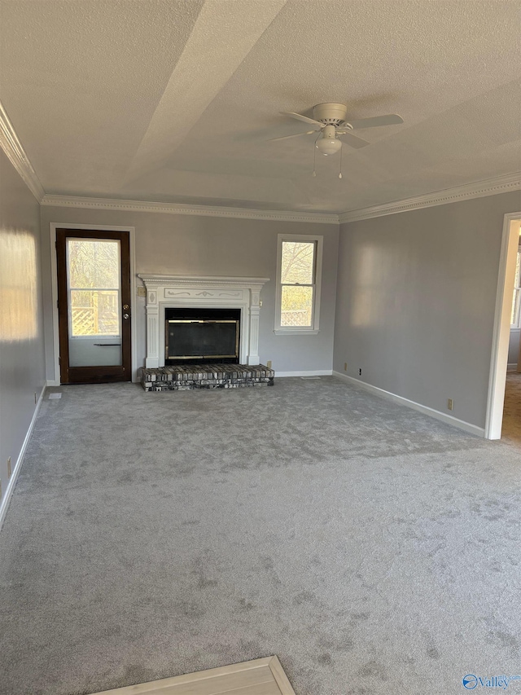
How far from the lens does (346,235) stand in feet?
23.9

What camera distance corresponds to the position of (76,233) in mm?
6438

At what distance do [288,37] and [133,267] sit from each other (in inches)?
190

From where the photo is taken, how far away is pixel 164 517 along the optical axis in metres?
3.06

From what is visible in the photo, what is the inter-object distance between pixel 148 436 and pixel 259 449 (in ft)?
3.55

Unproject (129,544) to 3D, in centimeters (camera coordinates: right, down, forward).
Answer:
(-73, 111, 274)

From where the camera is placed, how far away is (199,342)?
7.14m

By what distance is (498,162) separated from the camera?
4.04 m

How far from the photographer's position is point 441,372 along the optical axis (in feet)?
17.7

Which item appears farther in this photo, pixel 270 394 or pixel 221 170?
pixel 270 394

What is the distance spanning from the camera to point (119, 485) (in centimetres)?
350

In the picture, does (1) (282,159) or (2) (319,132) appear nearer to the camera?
(2) (319,132)

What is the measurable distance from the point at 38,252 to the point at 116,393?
76.5 inches

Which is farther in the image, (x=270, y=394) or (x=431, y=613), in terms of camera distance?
(x=270, y=394)

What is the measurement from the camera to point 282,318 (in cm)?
749

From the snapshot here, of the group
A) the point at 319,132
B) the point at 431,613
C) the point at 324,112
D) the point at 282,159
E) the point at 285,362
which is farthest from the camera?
the point at 285,362

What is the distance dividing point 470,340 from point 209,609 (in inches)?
152

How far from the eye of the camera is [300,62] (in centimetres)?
249

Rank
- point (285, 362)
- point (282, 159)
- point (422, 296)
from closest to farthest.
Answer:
point (282, 159)
point (422, 296)
point (285, 362)

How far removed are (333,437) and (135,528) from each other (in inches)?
90.9

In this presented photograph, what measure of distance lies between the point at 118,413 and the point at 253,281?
2825 mm

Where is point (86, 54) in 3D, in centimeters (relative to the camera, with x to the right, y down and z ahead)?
(-81, -136, 227)

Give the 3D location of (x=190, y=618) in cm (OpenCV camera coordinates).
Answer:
(-31, 120, 217)
